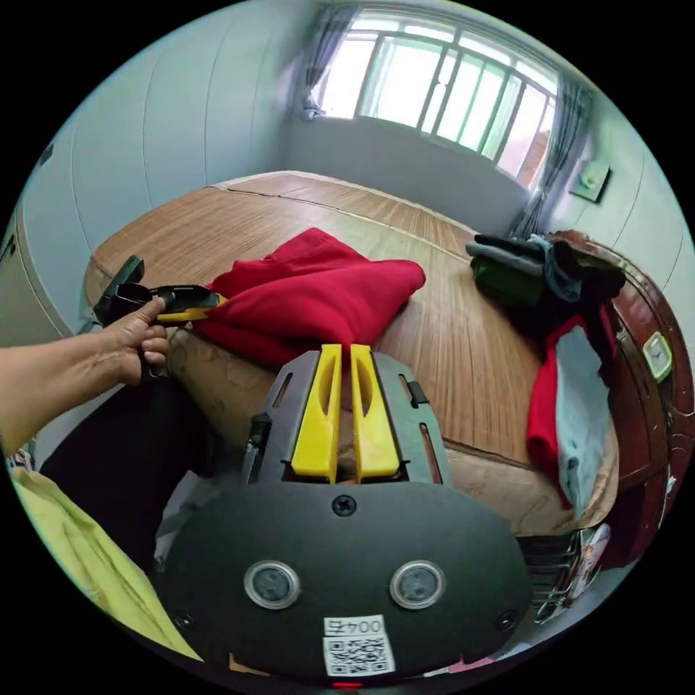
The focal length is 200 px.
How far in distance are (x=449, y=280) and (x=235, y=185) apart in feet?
4.15

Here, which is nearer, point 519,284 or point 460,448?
point 460,448

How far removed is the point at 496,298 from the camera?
612 mm

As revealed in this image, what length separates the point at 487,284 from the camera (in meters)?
0.60

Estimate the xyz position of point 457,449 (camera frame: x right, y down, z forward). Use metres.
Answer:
(0.179, 0.159, 0.281)

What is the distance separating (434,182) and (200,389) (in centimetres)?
227.7

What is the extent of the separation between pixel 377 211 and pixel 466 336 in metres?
0.81

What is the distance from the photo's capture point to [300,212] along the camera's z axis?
27.16 inches

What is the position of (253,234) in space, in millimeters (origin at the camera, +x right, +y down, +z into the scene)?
(-294, -367, 534)

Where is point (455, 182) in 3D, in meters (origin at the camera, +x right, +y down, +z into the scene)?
(0.999, -1.577, 1.330)

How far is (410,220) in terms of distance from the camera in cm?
91.3

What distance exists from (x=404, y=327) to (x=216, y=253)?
1.727 feet

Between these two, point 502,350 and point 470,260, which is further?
point 470,260

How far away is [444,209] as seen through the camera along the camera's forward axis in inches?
61.20

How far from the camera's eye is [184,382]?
11.47 inches

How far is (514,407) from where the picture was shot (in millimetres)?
355

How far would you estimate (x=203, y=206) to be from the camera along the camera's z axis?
64.1 centimetres

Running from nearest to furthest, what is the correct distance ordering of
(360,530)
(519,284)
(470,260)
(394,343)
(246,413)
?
1. (360,530)
2. (246,413)
3. (394,343)
4. (519,284)
5. (470,260)

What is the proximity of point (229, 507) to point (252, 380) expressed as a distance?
0.915 feet

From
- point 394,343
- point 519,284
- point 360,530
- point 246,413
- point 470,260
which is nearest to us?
point 360,530

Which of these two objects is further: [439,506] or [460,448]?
[460,448]

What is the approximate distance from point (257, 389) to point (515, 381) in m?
0.57

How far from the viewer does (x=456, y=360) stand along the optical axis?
0.40 meters
